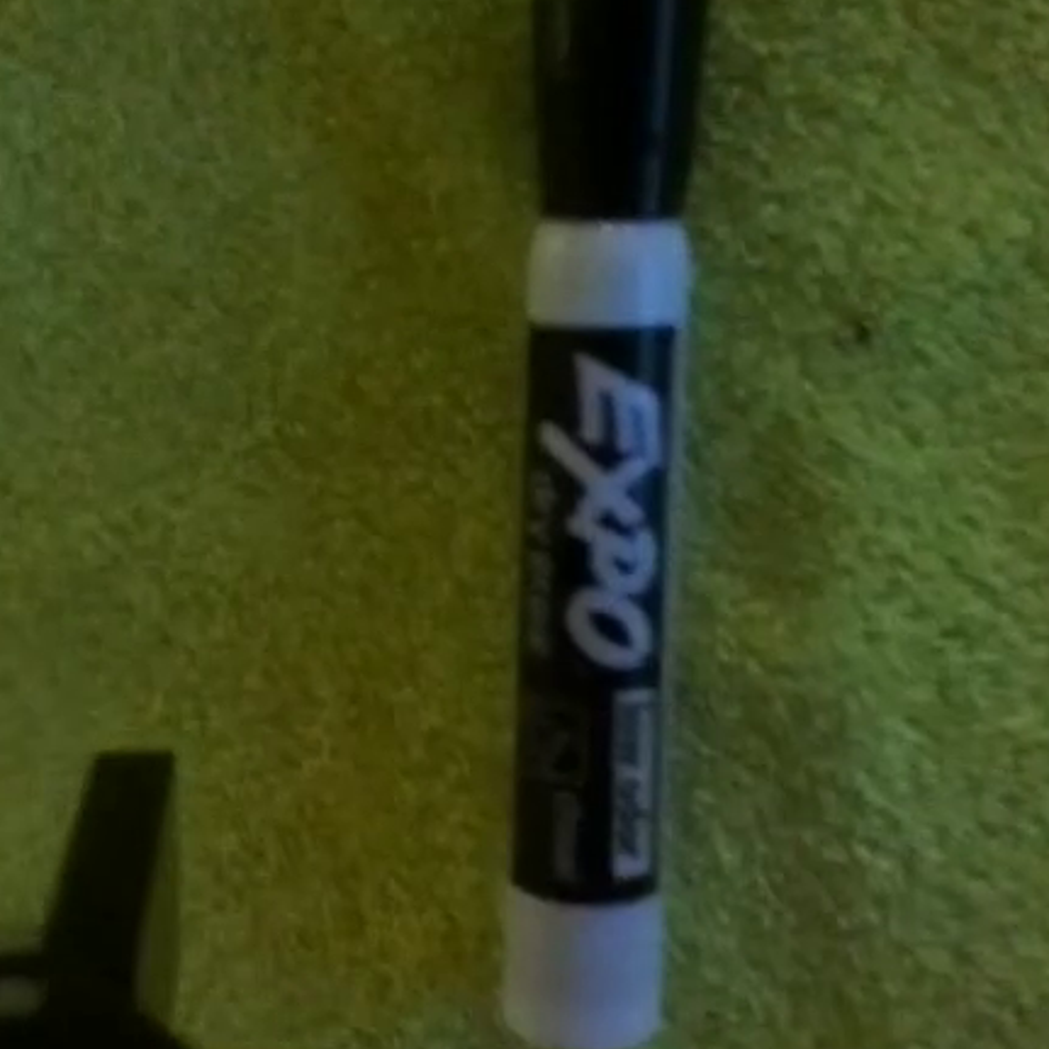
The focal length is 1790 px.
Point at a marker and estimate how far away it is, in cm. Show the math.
Location: (624, 23)
Edge pixels: (523, 489), (669, 494)
Span in pixels = √((669 − 523)² + (494 − 489)²) = 146 px
Physical span ≈ 1.6 cm
Depth = focal length × physical span ÷ span in pixels = 1790 × 1.6 ÷ 146 = 19.6 cm
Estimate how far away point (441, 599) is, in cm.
21.8
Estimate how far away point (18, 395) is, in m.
0.226
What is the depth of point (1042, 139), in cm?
18.7
